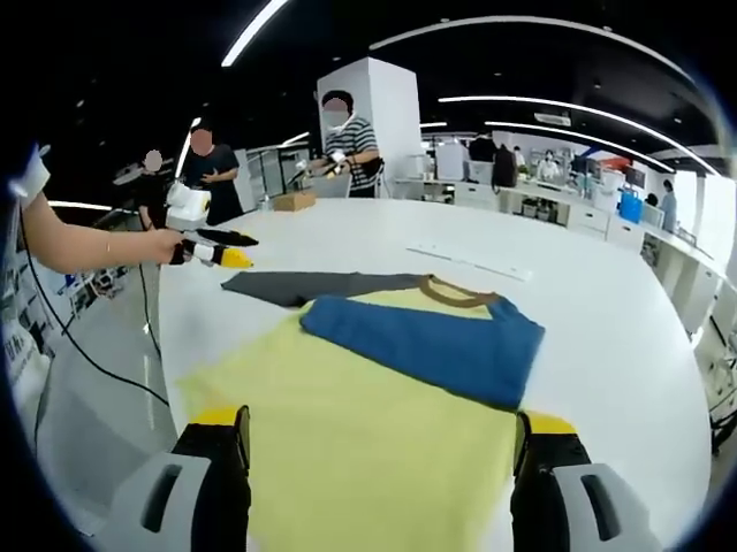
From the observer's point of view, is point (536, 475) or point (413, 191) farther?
point (413, 191)

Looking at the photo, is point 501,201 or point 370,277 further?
point 501,201

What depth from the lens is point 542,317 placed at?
314 millimetres

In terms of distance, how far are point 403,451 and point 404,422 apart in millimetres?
31

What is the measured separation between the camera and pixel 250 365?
0.921 feet

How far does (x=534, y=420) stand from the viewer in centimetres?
7.8

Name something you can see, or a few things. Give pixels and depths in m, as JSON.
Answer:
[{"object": "blue sleeve", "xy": [427, 334], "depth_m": 0.306}, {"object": "brown collar", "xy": [458, 293], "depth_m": 0.392}, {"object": "cardboard box", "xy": [294, 200], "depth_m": 1.254}, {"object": "striped shirt", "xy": [344, 138], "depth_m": 1.466}, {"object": "grey sleeve", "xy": [311, 284], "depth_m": 0.464}]

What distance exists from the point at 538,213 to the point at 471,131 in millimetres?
2700

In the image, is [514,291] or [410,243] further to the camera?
[410,243]

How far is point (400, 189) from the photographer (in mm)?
2831

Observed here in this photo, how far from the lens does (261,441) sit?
189 millimetres

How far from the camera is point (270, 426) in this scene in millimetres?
205

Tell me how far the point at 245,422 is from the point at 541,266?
22.97 inches

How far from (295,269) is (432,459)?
0.48 m

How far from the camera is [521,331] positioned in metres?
0.29

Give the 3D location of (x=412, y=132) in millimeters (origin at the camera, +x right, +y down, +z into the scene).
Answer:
(470, -2246, 2781)

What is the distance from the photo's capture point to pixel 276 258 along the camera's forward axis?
62.4 centimetres

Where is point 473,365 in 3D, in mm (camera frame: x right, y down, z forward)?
(107, 78, 253)
